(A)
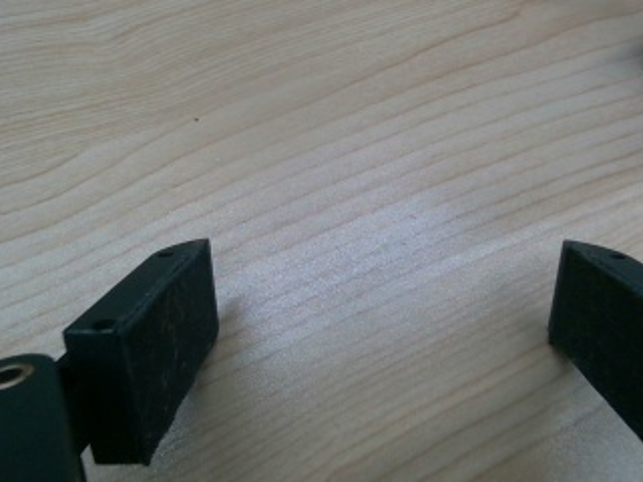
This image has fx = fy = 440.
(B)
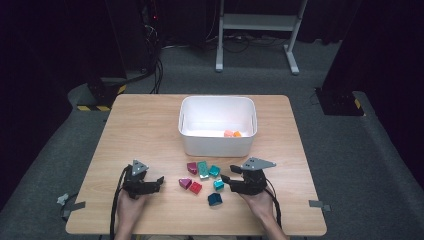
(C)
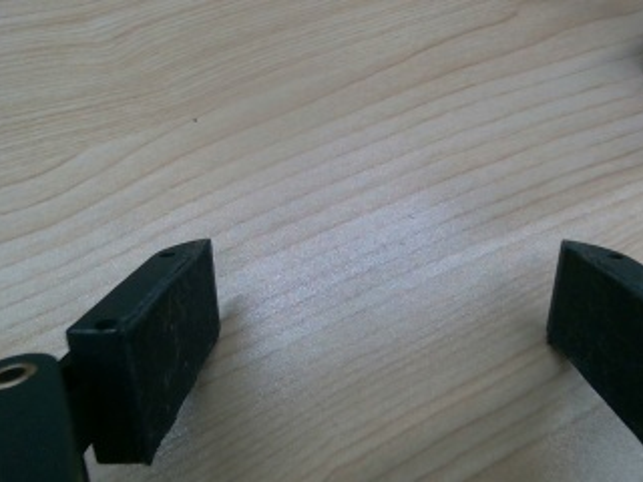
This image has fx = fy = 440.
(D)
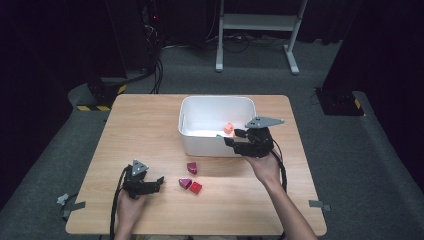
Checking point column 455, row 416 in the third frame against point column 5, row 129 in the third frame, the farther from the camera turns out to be point column 5, row 129 in the third frame.
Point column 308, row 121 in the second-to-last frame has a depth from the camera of 5.3 inches.
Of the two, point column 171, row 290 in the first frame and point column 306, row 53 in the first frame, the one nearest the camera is point column 171, row 290 in the first frame.
